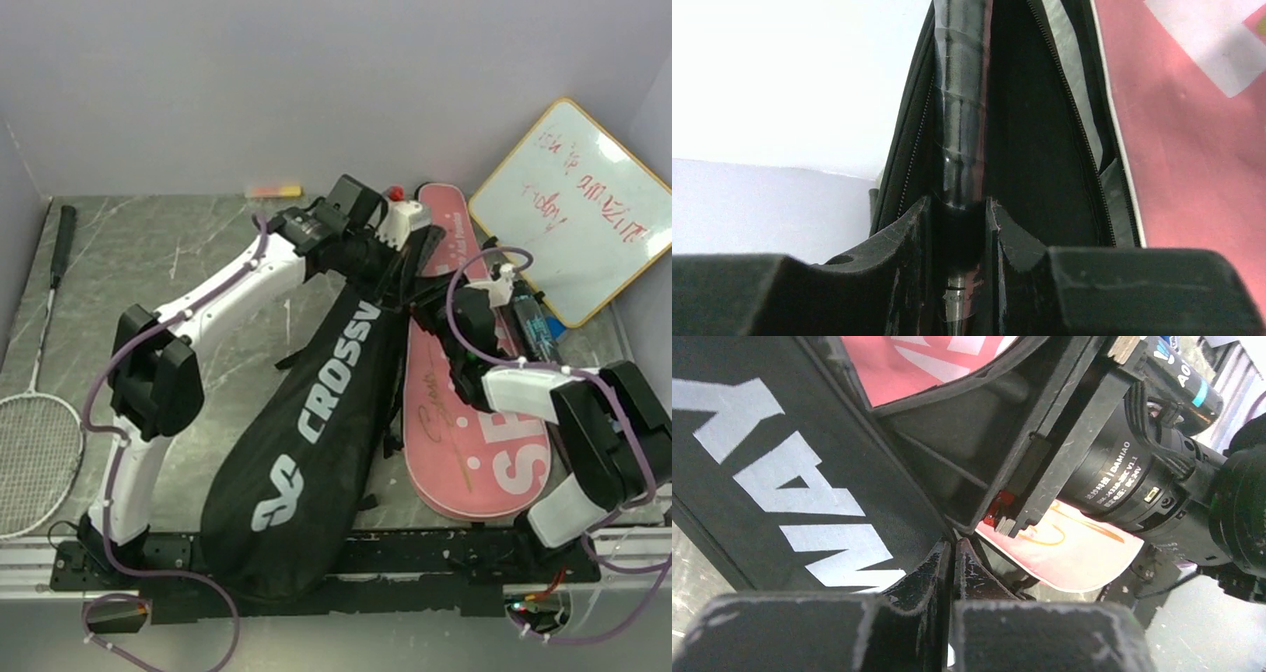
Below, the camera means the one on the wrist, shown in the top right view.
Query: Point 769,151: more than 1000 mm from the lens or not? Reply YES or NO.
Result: NO.
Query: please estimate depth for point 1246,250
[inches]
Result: About 5.5 in from the camera.
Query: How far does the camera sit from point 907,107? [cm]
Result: About 12.9 cm.
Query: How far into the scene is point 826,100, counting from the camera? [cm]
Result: 57.3 cm.
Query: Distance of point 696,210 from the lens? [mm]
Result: Depth: 663 mm.
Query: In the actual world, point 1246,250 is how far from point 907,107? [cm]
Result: Around 16.7 cm, point to point.
